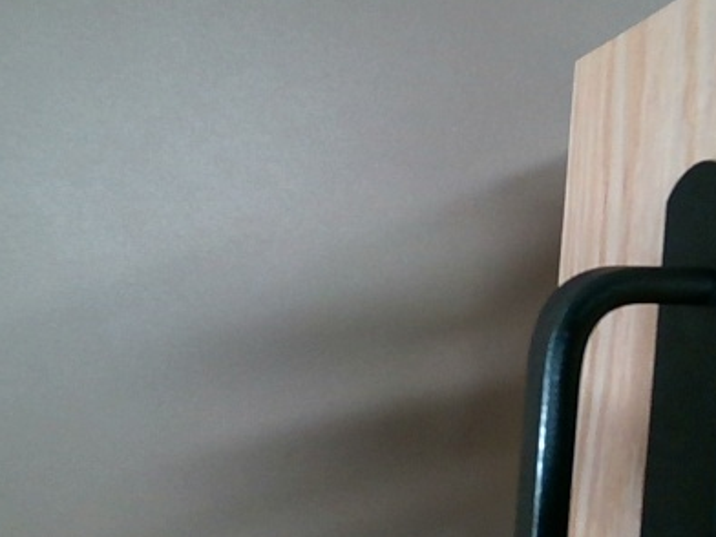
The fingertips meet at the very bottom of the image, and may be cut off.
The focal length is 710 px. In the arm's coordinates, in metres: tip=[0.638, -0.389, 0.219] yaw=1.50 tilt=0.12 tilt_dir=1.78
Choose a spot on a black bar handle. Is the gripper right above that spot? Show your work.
Black bar handle: at (547, 479)
Spot straight below the gripper: (310, 350)
Error right in the picture ≈ 0.039 m
Error up in the picture ≈ 0.023 m, ignoring height (the point only appears below the landing spot because of the viewpoint)
Picture right, in the arm's axes = (cos(yaw), sin(yaw)) = (cos(1.50), sin(1.50)) = (0.071, 0.997)
Picture up, in the arm's axes = (-sin(yaw), cos(yaw)) = (-0.997, 0.071)
Move = error right × picture right + error up × picture up = 0.039 × (0.071, 0.997) + 0.023 × (-0.997, 0.071) = (-0.020, 0.041) m
Target = tip + move = (0.638, -0.389) + (-0.020, 0.041) = (0.618, -0.348) m
Distance to move = √((-0.020)² + 0.041²) = 0.046 m
Lined up (within 0.02 m)? 0.046 ≥ 0.02, so no
